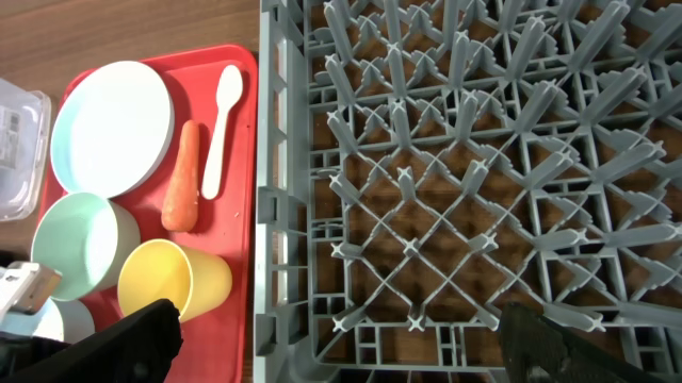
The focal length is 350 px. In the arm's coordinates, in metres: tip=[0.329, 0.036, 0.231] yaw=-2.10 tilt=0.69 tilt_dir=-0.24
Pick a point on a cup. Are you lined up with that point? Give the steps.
Cup: at (172, 271)
Where the gripper would land if lowered straight down: (394, 286)
Error right in the picture ≈ -0.216 m
Error up in the picture ≈ 0.009 m
Picture right, in the arm's axes = (cos(yaw), sin(yaw)) = (cos(-2.10), sin(-2.10)) = (-0.505, -0.863)
Picture up, in the arm's axes = (-sin(yaw), cos(yaw)) = (0.863, -0.505)
Move = error right × picture right + error up × picture up = -0.216 × (-0.505, -0.863) + 0.009 × (0.863, -0.505) = (0.117, 0.182) m
Goal = tip + move = (0.329, 0.036) + (0.117, 0.182) = (0.446, 0.218) m
Length of the move = √(0.117² + 0.182²) = 0.216 m
Lined up (within 0.02 m)? 0.216 ≥ 0.02, so no
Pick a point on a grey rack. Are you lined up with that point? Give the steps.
Grey rack: at (472, 104)
Where the gripper would land if lowered straight down: (394, 286)
Error right in the picture ≈ 0.068 m
Error up in the picture ≈ 0.138 m
Picture right, in the arm's axes = (cos(yaw), sin(yaw)) = (cos(-2.10), sin(-2.10)) = (-0.505, -0.863)
Picture up, in the arm's axes = (-sin(yaw), cos(yaw)) = (0.863, -0.505)
Move = error right × picture right + error up × picture up = 0.068 × (-0.505, -0.863) + 0.138 × (0.863, -0.505) = (0.085, -0.128) m
Goal = tip + move = (0.329, 0.036) + (0.085, -0.128) = (0.414, -0.092) m
Length of the move = √(0.085² + (-0.128)²) = 0.154 m
Lined up (within 0.02 m)? 0.154 ≥ 0.02, so no
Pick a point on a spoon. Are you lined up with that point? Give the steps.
Spoon: at (228, 94)
Where the gripper would land if lowered straight down: (394, 286)
Error right in the picture ≈ -0.186 m
Error up in the picture ≈ 0.213 m
Picture right, in the arm's axes = (cos(yaw), sin(yaw)) = (cos(-2.10), sin(-2.10)) = (-0.505, -0.863)
Picture up, in the arm's axes = (-sin(yaw), cos(yaw)) = (0.863, -0.505)
Move = error right × picture right + error up × picture up = -0.186 × (-0.505, -0.863) + 0.213 × (0.863, -0.505) = (0.278, 0.053) m
Goal = tip + move = (0.329, 0.036) + (0.278, 0.053) = (0.607, 0.089) m
Length of the move = √(0.278² + 0.053²) = 0.283 m
Lined up (within 0.02 m)? 0.283 ≥ 0.02, so no
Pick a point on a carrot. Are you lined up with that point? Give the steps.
Carrot: at (181, 201)
Where the gripper would land if lowered straight down: (394, 286)
Error right in the picture ≈ -0.221 m
Error up in the picture ≈ 0.083 m
Picture right, in the arm's axes = (cos(yaw), sin(yaw)) = (cos(-2.10), sin(-2.10)) = (-0.505, -0.863)
Picture up, in the arm's axes = (-sin(yaw), cos(yaw)) = (0.863, -0.505)
Move = error right × picture right + error up × picture up = -0.221 × (-0.505, -0.863) + 0.083 × (0.863, -0.505) = (0.183, 0.149) m
Goal = tip + move = (0.329, 0.036) + (0.183, 0.149) = (0.512, 0.185) m
Length of the move = √(0.183² + 0.149²) = 0.236 m
Lined up (within 0.02 m)? 0.236 ≥ 0.02, so no
